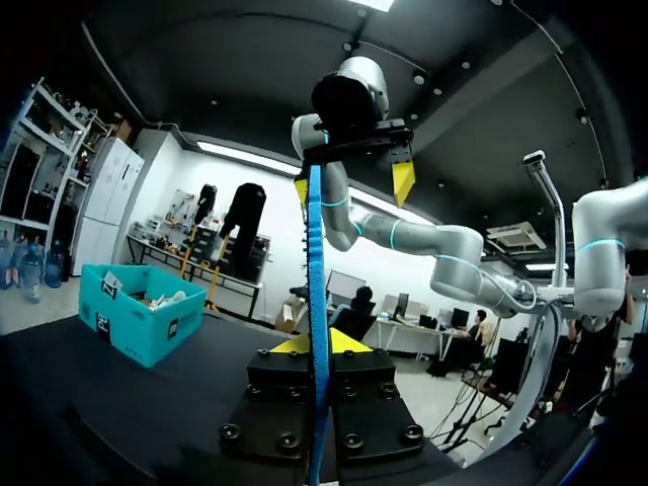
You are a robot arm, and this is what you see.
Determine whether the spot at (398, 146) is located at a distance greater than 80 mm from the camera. yes
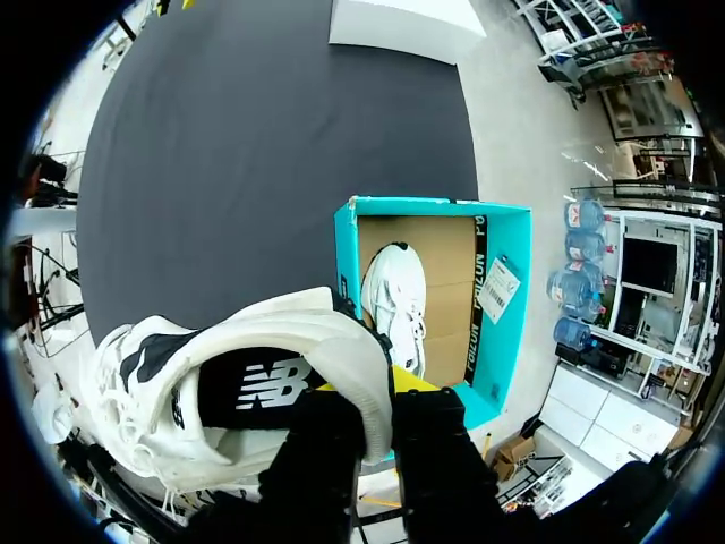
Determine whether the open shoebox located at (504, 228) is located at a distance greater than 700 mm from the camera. no
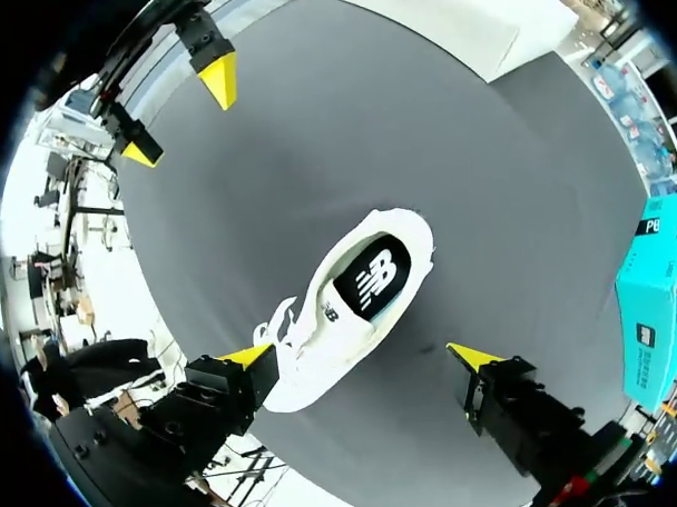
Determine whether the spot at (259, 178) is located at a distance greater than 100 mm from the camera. yes
